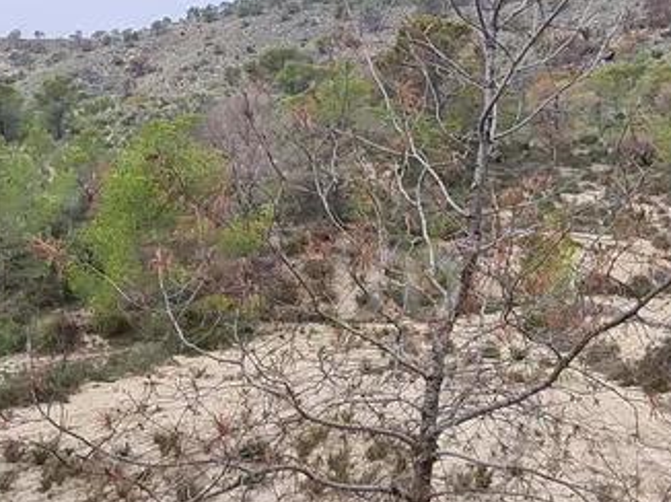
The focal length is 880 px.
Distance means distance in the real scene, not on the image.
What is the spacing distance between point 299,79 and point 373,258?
19988mm

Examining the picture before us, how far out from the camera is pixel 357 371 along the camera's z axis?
3.29m

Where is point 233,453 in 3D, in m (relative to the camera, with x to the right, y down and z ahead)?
(-0.33, 0.67, 2.89)

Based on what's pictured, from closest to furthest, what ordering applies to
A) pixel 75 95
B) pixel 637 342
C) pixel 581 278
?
pixel 581 278 < pixel 637 342 < pixel 75 95

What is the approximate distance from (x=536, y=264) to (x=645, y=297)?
0.55 m

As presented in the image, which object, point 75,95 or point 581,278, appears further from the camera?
point 75,95

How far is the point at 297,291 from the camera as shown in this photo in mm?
3294

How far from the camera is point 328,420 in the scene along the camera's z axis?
122 inches

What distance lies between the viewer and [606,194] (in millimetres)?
2960

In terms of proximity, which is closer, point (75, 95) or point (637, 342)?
point (637, 342)

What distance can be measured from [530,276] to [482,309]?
0.23m

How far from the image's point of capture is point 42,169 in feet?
78.1

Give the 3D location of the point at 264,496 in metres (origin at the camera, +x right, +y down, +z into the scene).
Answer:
(-0.64, 2.21, 7.85)

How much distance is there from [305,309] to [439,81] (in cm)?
128

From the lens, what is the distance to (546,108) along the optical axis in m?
3.30

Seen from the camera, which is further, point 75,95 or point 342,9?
point 75,95

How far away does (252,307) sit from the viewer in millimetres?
3248

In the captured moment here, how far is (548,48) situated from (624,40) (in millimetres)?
335

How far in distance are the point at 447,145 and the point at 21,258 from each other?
18790mm

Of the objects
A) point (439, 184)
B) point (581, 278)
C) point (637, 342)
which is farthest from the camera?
point (637, 342)

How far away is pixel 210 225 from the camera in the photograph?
9.85ft

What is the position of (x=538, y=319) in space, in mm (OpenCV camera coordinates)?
(728, 247, 3100)

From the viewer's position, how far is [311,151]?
3.31 metres
